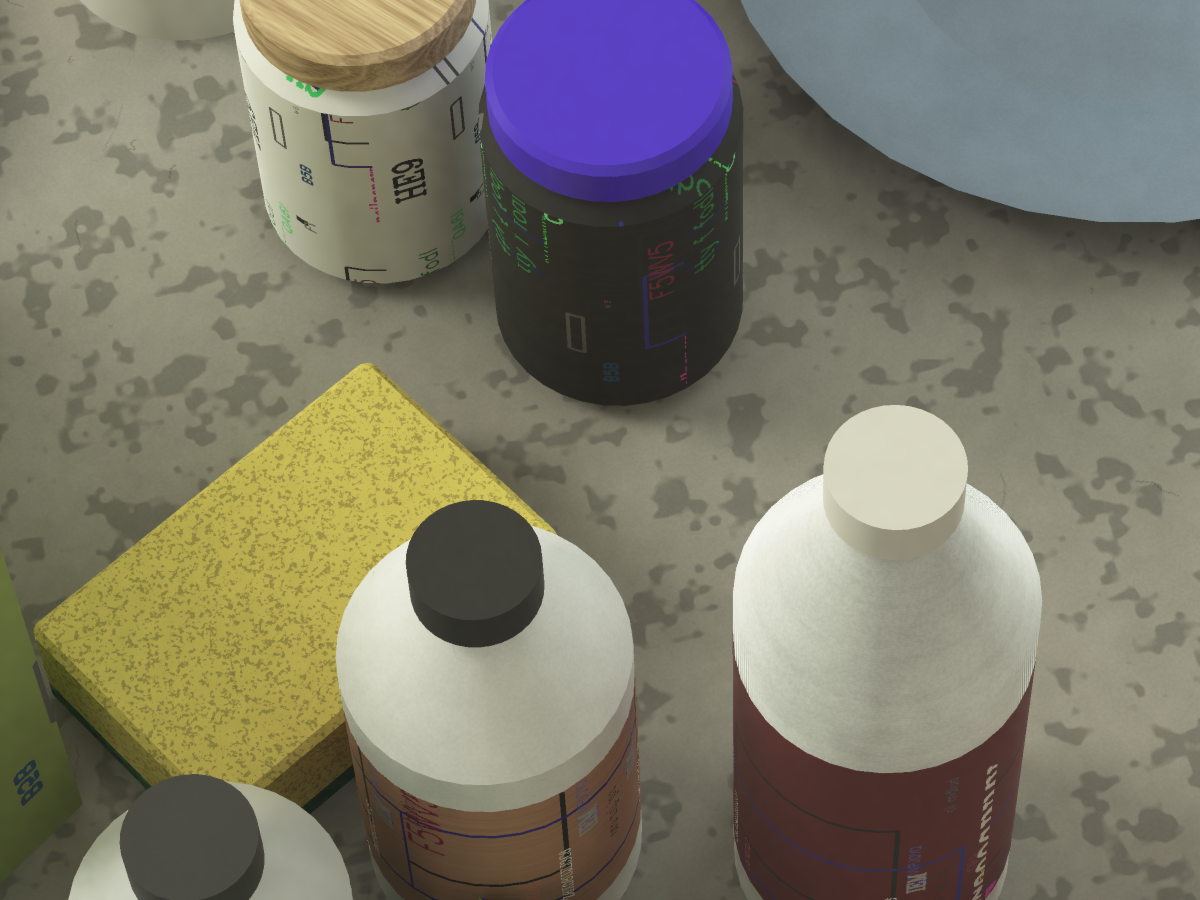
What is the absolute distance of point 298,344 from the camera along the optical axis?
1.112 m

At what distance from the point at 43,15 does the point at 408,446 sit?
197 mm

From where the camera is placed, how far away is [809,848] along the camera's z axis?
3.166 feet

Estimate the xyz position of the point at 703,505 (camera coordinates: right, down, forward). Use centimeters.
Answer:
(2.7, 1.4, 108.4)

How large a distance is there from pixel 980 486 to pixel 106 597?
0.228 m

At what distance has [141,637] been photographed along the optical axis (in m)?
1.031

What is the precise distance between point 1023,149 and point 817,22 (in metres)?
0.069

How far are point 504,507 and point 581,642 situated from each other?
0.038 m

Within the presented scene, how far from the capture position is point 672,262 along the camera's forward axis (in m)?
1.039

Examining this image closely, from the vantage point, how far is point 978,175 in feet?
3.653

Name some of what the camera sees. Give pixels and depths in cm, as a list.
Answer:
- jar (614, 194): 101.1 cm

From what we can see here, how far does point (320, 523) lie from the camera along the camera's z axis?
1046 mm

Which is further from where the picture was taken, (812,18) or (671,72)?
(812,18)

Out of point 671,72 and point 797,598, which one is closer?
point 797,598

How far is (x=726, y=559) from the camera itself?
107.6 centimetres

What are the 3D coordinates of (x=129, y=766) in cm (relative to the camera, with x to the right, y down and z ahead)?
(-11.8, 7.9, 104.6)

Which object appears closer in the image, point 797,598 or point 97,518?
point 797,598

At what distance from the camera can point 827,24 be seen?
114.3cm
